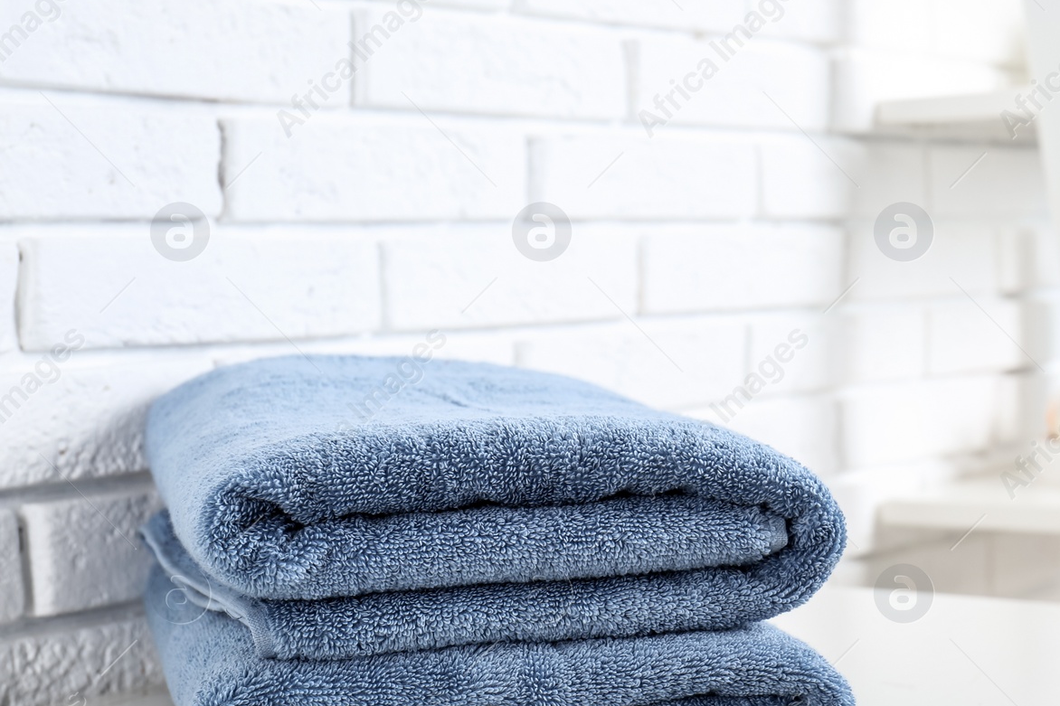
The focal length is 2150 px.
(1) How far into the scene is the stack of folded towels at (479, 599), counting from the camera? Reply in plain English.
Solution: In camera coordinates, the stack of folded towels at (479, 599) has a depth of 41.7 in.
